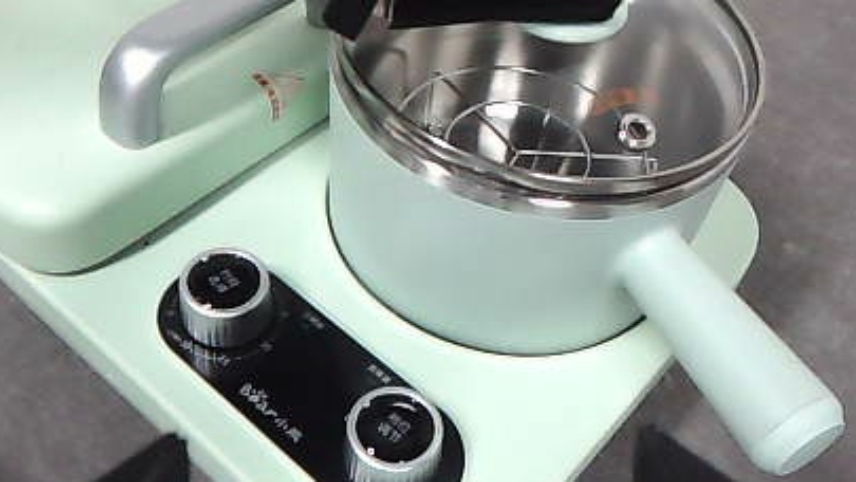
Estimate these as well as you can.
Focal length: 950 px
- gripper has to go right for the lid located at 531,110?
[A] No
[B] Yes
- B
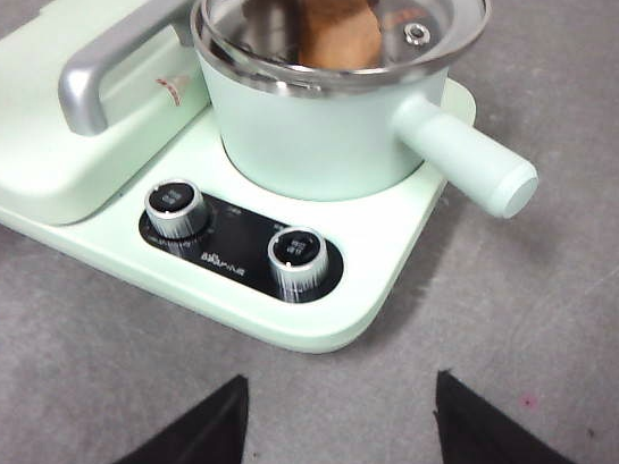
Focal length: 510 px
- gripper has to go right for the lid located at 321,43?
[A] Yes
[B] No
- B
